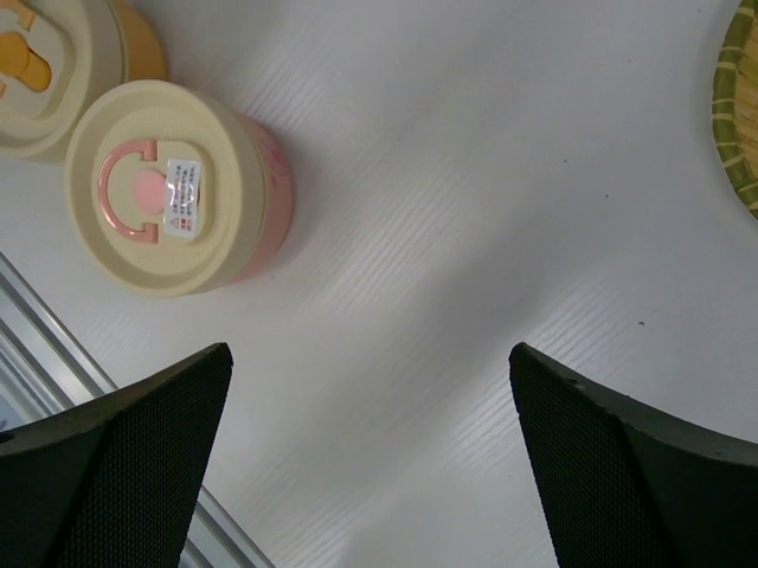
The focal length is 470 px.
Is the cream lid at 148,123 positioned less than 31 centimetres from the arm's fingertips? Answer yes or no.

Yes.

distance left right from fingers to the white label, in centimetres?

Left 9.7 centimetres.

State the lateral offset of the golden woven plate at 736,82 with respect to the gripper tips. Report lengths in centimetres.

Right 16.8 centimetres.

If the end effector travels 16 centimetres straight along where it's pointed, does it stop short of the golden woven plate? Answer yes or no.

No.

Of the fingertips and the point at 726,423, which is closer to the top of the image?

The fingertips.

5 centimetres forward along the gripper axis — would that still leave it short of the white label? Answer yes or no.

Yes.

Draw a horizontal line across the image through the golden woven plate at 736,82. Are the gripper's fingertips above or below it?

Below.

